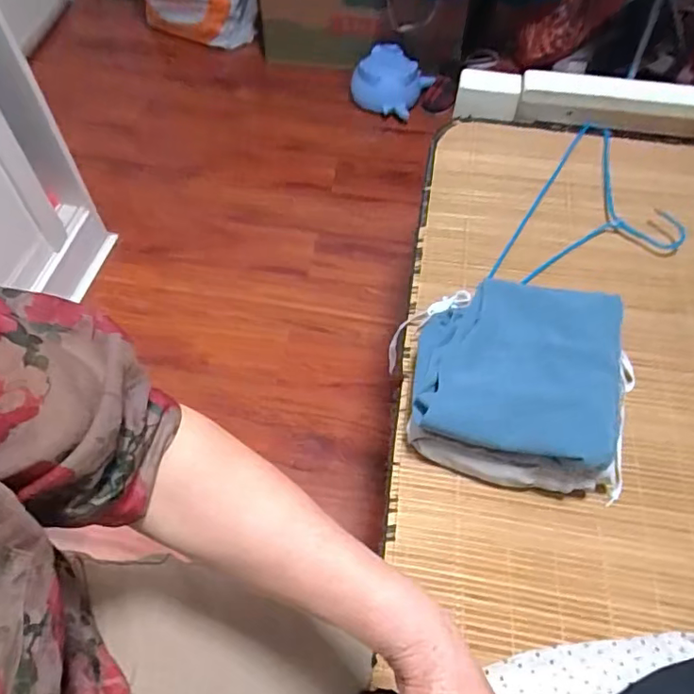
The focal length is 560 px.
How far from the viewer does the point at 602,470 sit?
1.836 feet

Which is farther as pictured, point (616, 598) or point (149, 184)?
point (149, 184)

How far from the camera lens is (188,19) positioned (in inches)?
71.51

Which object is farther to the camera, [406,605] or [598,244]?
[598,244]

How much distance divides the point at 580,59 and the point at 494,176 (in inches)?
38.81

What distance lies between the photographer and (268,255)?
1327 mm

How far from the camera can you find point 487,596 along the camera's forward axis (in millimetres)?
523

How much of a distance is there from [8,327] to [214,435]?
13.4cm

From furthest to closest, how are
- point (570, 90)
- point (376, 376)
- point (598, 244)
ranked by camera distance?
point (376, 376) > point (570, 90) > point (598, 244)

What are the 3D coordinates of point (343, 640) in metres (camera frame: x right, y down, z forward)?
(-0.003, 0.245, 0.464)

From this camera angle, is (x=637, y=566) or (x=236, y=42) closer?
(x=637, y=566)

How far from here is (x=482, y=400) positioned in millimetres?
546

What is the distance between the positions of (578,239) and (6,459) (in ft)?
2.470

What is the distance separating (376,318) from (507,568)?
0.746 meters

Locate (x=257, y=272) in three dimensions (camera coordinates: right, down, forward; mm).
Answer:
(-204, -171, 1273)

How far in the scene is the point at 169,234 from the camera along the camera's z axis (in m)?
1.434

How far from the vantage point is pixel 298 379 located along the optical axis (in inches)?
44.26

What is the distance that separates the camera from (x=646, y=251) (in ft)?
2.540

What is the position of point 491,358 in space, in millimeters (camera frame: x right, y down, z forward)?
(150, 12, 577)

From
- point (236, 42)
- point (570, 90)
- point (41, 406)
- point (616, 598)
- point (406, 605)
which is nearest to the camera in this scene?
point (41, 406)

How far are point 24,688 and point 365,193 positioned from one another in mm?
1383

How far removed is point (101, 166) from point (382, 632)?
1585 millimetres

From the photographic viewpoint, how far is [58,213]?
1251 millimetres
